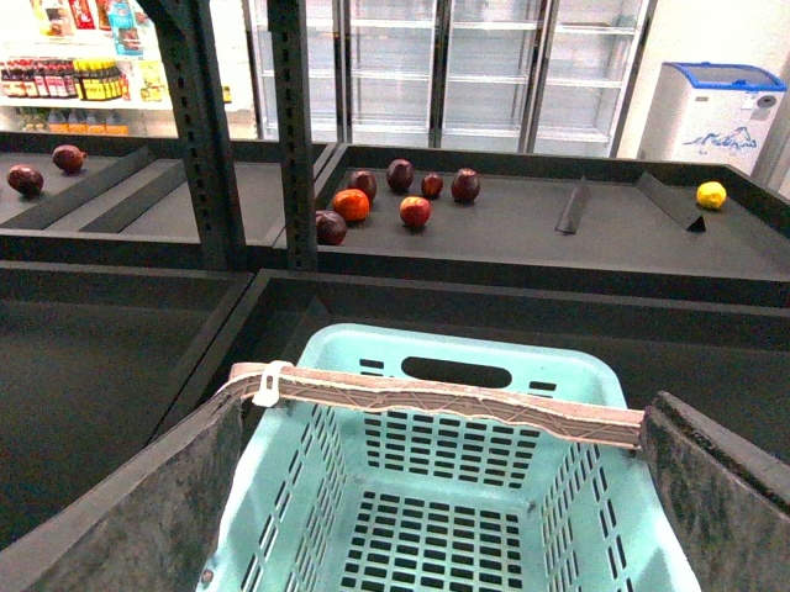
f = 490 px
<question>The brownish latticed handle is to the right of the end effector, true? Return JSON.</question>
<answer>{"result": true}</answer>
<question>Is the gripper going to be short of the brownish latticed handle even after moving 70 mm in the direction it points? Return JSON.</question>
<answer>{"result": true}</answer>
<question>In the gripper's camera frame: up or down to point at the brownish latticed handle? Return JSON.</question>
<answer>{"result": "down"}</answer>
